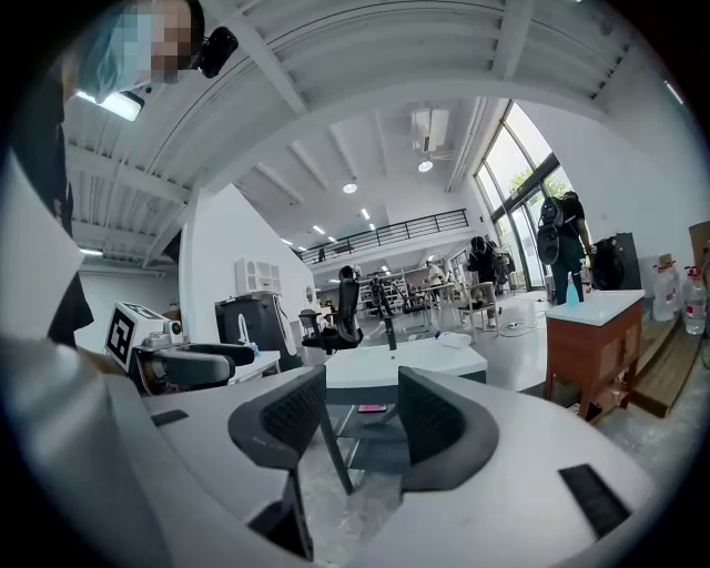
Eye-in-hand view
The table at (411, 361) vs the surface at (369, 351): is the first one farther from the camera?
no
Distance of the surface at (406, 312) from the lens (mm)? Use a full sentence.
Along the camera's viewing axis, the surface at (406, 312) is 2922 millimeters out.
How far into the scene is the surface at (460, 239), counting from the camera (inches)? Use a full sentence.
The depth of the surface at (460, 239) is 232.1 inches.
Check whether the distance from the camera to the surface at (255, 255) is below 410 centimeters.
yes
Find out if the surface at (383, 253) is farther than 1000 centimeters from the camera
no
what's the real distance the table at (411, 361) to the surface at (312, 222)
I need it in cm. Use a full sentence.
The 3D distance between the table at (411, 361) and the surface at (312, 222) comes to 800.5 centimeters.
